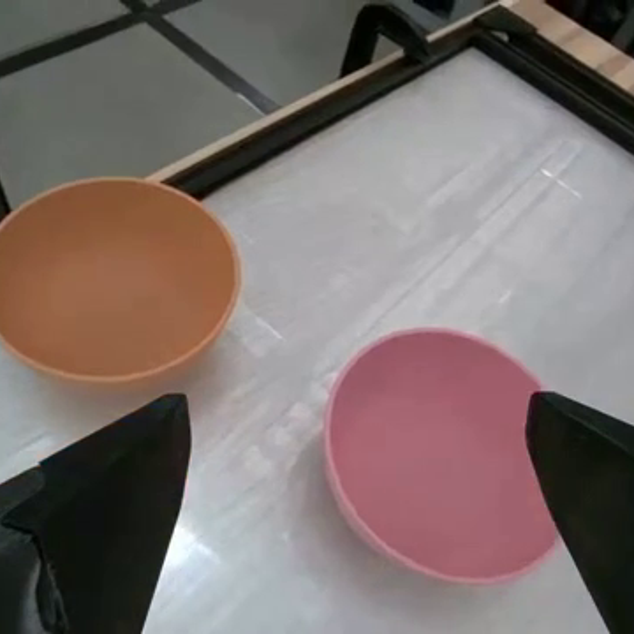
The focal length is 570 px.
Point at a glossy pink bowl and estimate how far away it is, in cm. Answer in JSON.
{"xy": [434, 449], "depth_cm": 37.3}
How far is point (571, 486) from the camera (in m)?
0.091
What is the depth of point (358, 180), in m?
0.526
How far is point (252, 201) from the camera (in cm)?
48.5
